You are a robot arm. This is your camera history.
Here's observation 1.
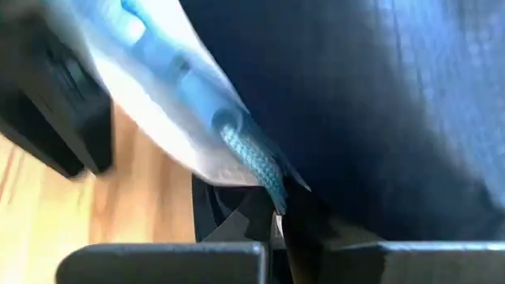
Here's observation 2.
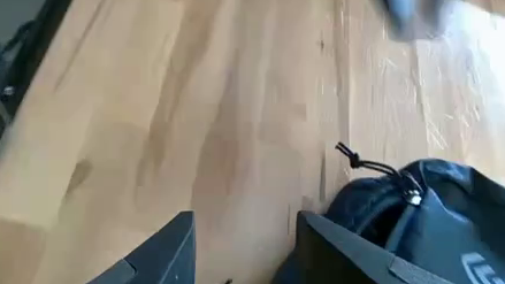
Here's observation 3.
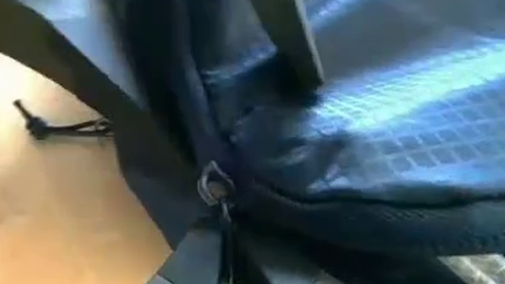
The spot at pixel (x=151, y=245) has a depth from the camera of 6.9 inches.
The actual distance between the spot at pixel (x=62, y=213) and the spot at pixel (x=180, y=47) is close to 4.0 inches.
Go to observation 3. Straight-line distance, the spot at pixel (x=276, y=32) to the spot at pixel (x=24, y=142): 5.5 inches.
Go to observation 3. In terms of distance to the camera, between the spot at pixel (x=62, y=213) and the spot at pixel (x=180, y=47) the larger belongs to the spot at pixel (x=62, y=213).
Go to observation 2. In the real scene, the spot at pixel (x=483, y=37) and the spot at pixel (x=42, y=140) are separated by 21.3 inches, point to point.
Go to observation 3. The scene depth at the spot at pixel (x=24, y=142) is 7.5 inches.
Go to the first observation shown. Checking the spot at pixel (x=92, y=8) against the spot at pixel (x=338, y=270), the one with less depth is the spot at pixel (x=338, y=270).
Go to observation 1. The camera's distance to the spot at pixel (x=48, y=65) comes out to 4.2 inches.
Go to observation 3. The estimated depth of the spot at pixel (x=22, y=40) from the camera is 4.1 inches.
